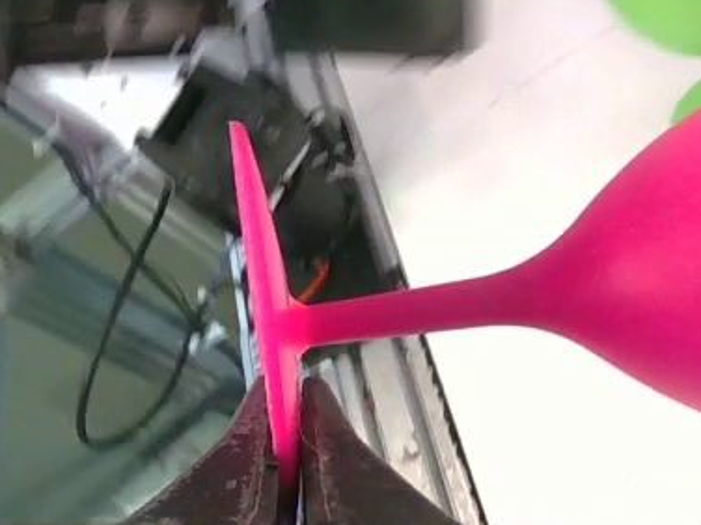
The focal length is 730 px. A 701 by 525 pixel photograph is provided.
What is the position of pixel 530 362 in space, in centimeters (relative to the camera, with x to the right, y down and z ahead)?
(9.5, 5.3, 39.1)

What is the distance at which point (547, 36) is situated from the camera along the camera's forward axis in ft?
1.630

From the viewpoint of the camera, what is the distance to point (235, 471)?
9.3 cm

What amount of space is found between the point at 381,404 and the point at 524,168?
0.168 m

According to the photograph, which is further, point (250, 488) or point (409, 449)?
point (409, 449)

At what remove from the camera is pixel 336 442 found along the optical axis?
105 millimetres

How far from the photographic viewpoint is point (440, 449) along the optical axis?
394 mm

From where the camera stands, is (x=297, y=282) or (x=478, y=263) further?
(x=297, y=282)

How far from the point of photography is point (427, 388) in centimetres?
41.6

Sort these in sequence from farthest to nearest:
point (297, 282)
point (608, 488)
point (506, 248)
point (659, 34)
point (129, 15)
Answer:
point (297, 282) → point (506, 248) → point (608, 488) → point (659, 34) → point (129, 15)

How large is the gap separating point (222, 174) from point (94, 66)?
0.732 feet

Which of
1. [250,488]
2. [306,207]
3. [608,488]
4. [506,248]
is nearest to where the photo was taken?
[250,488]

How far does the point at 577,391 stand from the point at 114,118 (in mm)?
305

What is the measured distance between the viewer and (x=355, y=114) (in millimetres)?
569

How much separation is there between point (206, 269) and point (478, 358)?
27.1 cm

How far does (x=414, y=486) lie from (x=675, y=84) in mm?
398

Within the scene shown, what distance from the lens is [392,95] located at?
55.6 cm

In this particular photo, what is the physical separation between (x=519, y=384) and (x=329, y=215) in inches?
6.74

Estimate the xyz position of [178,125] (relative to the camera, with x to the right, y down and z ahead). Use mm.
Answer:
(-98, -78, 414)

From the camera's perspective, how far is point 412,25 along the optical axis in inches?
6.00

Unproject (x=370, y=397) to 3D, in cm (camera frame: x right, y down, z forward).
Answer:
(1.1, 8.2, 43.9)

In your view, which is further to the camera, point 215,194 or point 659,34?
point 215,194

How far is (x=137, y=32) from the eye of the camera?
187 mm
